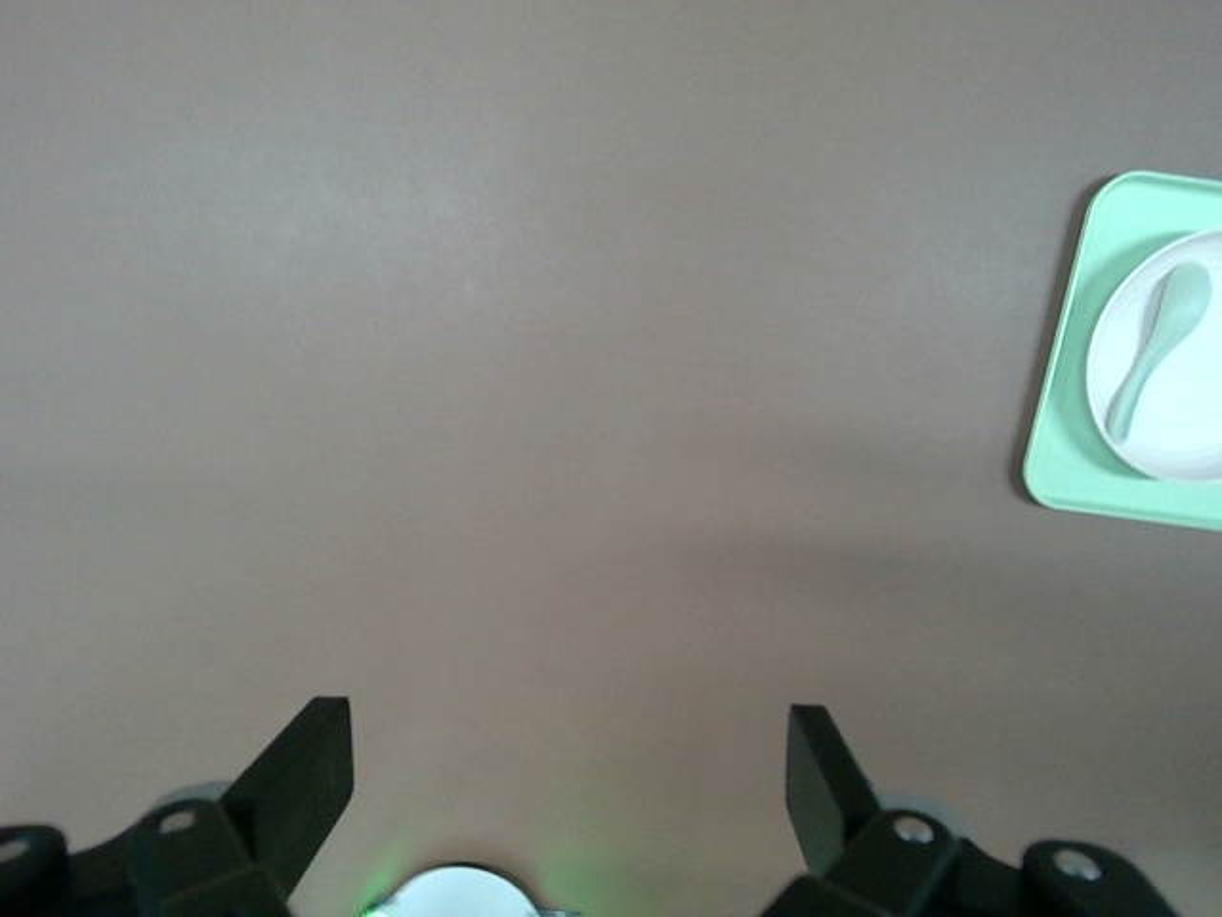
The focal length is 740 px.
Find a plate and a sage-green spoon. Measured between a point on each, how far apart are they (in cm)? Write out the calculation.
Plate: pixel (1173, 444), depth ~ 59.5 cm
Sage-green spoon: pixel (1186, 291), depth ~ 56.7 cm
Gap across the image ~ 11.8 cm
Depth gap = 59.5 - 56.7 = 2.8 cm
Straight-line distance = sqrt(gap across the image**2 + depth gap**2) = sqrt(11.8**2 + 2.8**2) = 12.1 cm
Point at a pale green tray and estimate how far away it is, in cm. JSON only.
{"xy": [1142, 211], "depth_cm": 56.7}
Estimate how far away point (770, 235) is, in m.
0.575
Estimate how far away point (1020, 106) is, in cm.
55.6
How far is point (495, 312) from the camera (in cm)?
58.6
